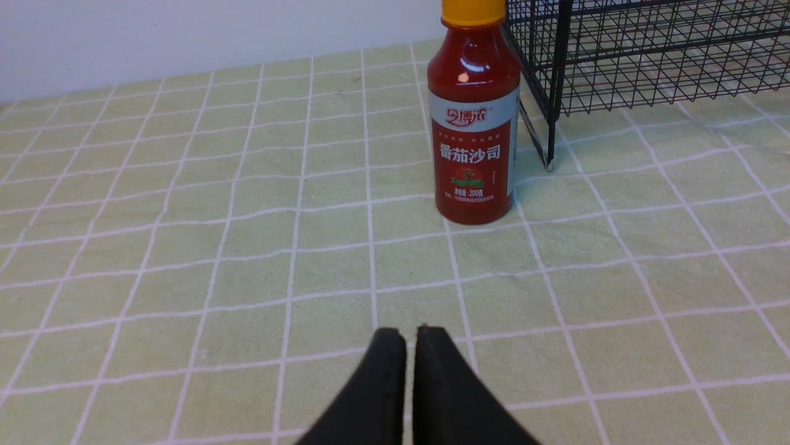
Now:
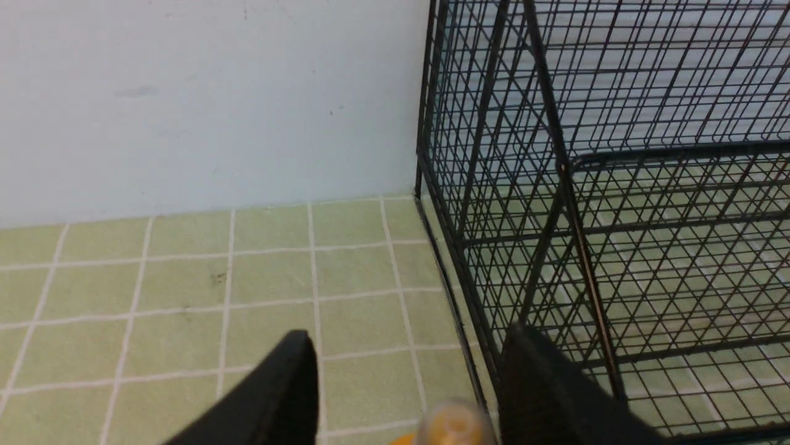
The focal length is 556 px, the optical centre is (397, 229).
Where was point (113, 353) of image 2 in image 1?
[303, 110]
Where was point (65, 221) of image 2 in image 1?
[262, 62]
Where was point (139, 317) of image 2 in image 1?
[314, 97]
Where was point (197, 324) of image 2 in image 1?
[348, 97]
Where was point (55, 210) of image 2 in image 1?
[256, 53]
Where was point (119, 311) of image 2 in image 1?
[302, 95]
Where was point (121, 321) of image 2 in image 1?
[305, 99]
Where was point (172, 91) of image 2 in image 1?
out of view
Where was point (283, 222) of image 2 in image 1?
[394, 52]
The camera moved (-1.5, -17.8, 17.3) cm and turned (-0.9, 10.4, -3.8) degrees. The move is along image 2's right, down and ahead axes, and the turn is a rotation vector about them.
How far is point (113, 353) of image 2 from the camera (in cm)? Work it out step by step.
In image 1: (303, 110)
Lens distortion: small
With the camera's turn undone = (303, 110) rotated by (0.9, -10.4, 3.8) degrees = (203, 85)
Parallax in y = 85 - 353 = -268 px
Pixels from centre = 85 - 229 = -144 px
Depth = (focal length * move down - pixels from centre * move ahead) / parallax = (556 * (-17.8) - (-144) * 17.3) / (-268) = (-9896.8 - (-2491.2)) / (-268) = -7405.6 / (-268) = 27.6 cm
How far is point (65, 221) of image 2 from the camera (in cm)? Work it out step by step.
In image 1: (262, 62)
Lens distortion: small
With the camera's turn undone = (262, 62) rotated by (0.9, -10.4, 3.8) degrees = (161, 29)
Parallax in y = 29 - 221 = -192 px
Pixels from centre = 29 - 229 = -200 px
Depth = (focal length * move down - pixels from centre * move ahead) / parallax = (556 * (-17.8) - (-200) * 17.3) / (-192) = (-9896.8 - (-3460)) / (-192) = -6436.8 / (-192) = 33.5 cm
